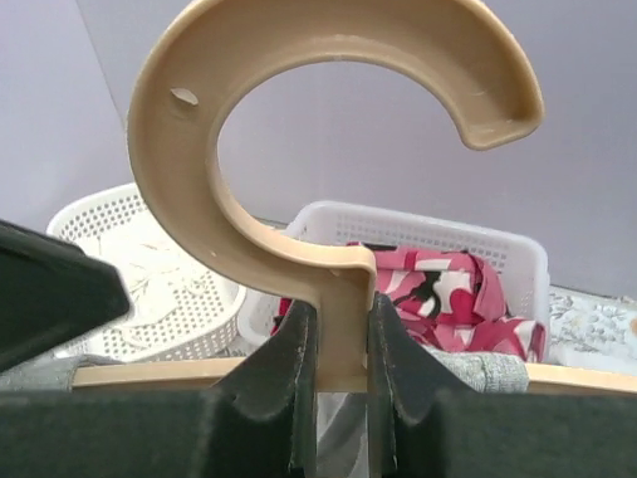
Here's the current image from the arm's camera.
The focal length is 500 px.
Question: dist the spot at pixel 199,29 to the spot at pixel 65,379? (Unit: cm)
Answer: Approx. 12.8 cm

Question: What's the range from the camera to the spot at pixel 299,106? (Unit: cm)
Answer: Approx. 73.1 cm

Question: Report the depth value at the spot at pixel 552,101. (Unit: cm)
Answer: Approx. 58.4 cm

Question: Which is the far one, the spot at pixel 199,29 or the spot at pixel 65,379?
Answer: The spot at pixel 65,379

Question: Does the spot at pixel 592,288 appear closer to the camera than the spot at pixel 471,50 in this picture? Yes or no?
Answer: No

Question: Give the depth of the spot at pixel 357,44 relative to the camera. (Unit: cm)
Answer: Approx. 8.2 cm

